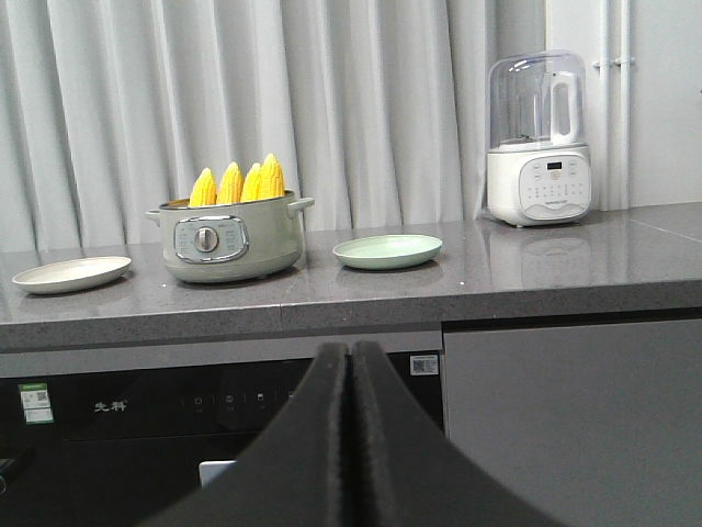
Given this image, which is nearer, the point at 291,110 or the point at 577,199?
the point at 577,199

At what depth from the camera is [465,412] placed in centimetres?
80.3

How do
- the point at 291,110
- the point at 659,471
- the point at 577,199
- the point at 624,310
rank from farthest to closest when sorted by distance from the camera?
1. the point at 291,110
2. the point at 577,199
3. the point at 659,471
4. the point at 624,310

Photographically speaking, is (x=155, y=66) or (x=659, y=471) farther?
(x=155, y=66)

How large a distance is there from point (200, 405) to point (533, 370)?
493mm

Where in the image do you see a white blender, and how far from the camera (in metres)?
(538, 144), 1.175 metres

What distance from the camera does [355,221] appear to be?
1.412m

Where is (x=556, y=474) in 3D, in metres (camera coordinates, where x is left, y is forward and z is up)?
(-0.303, 0.816, -0.339)

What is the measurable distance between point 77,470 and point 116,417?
0.114 metres

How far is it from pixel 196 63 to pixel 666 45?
1112 millimetres

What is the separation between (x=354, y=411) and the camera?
0.335 ft

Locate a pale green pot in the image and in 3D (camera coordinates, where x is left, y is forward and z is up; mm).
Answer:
(228,240), at (194, 866, 8)

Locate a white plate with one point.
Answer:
[71, 273]

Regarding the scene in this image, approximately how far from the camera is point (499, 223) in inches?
49.86

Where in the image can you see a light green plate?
(386, 250)

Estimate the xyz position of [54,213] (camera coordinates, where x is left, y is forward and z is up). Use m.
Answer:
(0.775, 1.438, 0.084)

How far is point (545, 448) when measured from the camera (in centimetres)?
80.8

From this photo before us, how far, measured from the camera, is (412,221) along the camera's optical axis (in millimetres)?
1394

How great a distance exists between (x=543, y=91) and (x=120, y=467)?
1072 mm

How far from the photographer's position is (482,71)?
130.5cm

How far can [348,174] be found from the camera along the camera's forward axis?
4.539 ft
